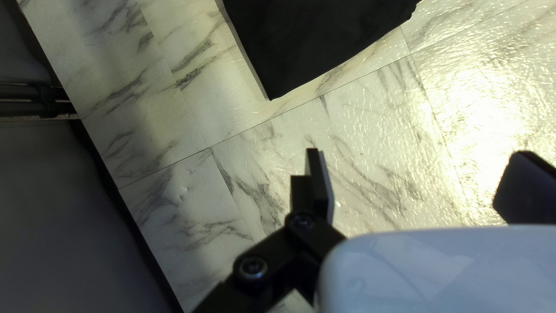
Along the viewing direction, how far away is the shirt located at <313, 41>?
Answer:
Approx. 40.0 cm
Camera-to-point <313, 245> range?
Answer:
Approx. 9.8 cm
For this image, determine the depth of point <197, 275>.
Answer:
Approx. 49.0 cm
